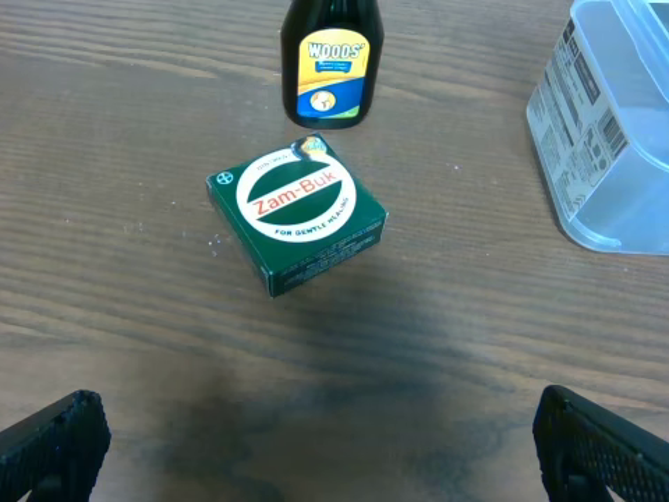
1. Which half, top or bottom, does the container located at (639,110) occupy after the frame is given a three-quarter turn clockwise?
Top
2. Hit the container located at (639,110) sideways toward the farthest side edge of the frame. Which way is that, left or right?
Left
